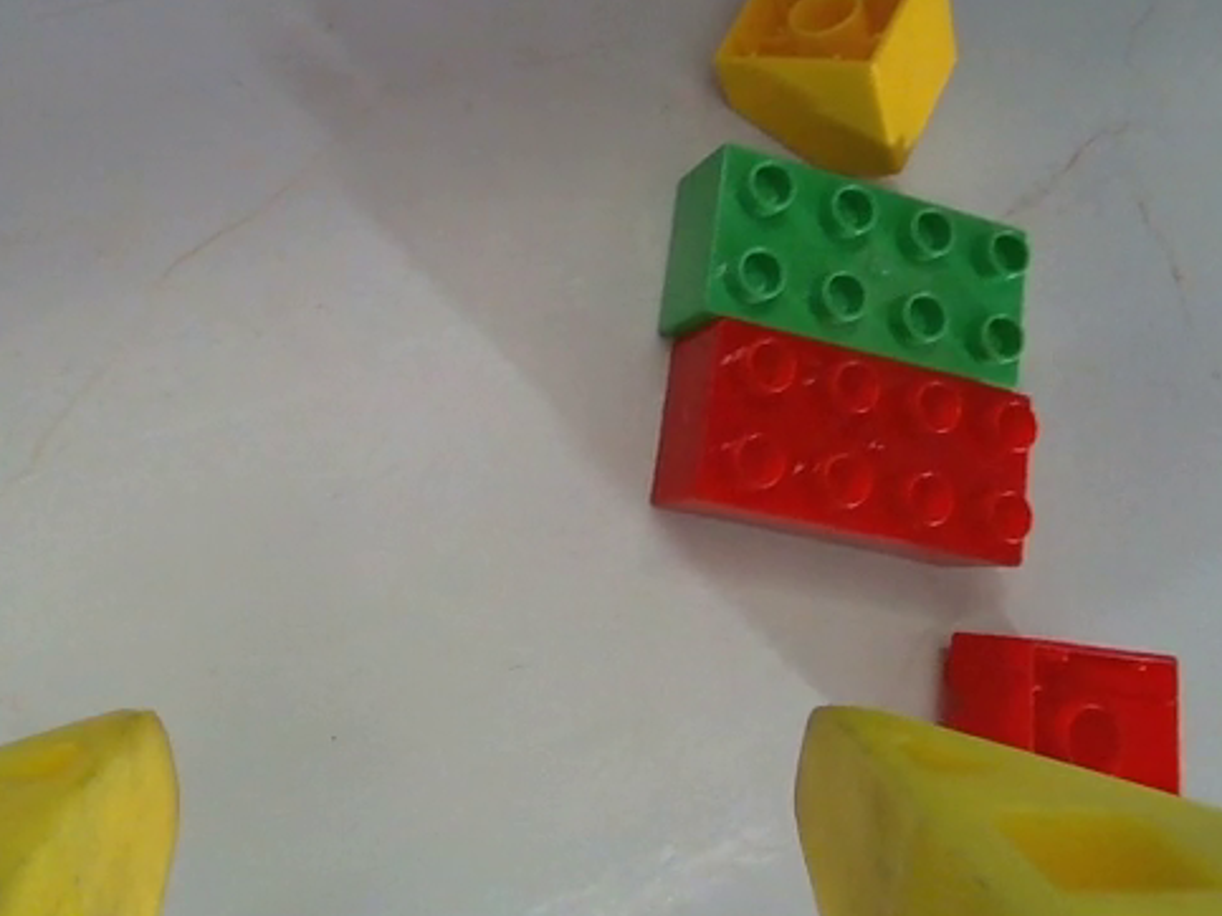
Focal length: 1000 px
1.9 centimeters wide hole, the green brick pass or not
[1] Yes [2] No
[2] No
Looking at this photo, what's the depth of the green brick?
[1] 8.6 centimeters [2] 4.3 centimeters [3] 17.3 centimeters
[3] 17.3 centimeters
Length of the green brick?
[1] 11.4 centimeters [2] 6.6 centimeters
[2] 6.6 centimeters
